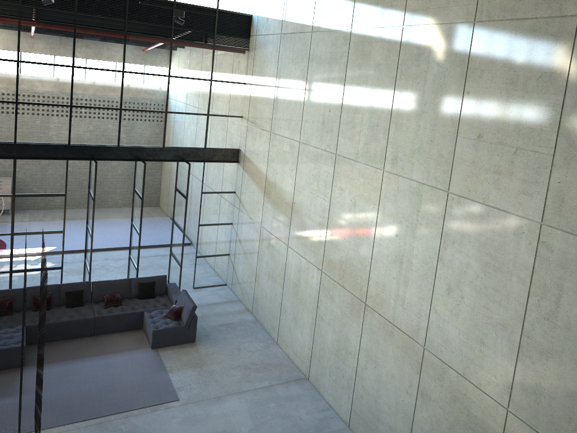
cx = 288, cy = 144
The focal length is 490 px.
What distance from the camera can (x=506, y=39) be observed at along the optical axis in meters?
6.02

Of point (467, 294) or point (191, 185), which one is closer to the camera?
point (467, 294)

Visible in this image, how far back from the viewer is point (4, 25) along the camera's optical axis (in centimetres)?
1032

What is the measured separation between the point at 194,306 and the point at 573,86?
330 inches

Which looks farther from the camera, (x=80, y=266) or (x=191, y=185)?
(x=191, y=185)

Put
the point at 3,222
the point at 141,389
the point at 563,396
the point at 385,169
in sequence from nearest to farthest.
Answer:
the point at 563,396
the point at 385,169
the point at 141,389
the point at 3,222

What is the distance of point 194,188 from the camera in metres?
16.6

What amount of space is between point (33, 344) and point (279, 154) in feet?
20.9

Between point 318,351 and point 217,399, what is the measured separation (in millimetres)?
2044

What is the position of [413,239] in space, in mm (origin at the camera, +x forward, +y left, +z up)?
(7328, -1850, -1409)

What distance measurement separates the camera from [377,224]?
26.5 feet

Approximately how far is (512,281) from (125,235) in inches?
530

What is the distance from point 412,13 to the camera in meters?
7.51

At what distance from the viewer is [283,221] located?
35.9 ft

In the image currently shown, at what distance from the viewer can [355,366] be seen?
8.46 meters

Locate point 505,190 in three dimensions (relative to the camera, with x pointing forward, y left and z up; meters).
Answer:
(5.97, -2.62, -0.56)

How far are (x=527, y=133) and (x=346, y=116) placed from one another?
144 inches

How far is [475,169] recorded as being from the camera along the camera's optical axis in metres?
6.37

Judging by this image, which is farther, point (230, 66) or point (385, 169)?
point (230, 66)

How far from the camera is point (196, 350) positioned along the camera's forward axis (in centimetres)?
1041

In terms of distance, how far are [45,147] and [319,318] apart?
7.04 metres

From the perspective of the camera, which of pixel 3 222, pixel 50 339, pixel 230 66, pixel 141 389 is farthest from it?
pixel 230 66

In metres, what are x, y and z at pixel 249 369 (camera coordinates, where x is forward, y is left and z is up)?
(9.96, 0.79, -4.54)
